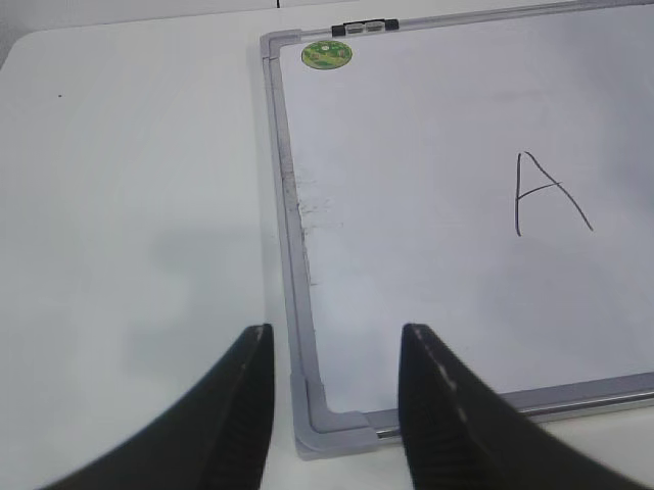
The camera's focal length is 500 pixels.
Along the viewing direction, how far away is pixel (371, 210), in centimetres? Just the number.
40.8

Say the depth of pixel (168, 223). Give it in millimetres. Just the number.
415

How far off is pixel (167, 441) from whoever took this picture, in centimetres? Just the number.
7.2

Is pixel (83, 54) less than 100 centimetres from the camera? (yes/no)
yes

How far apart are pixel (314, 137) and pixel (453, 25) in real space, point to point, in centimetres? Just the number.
24.3

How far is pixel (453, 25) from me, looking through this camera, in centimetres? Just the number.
58.1

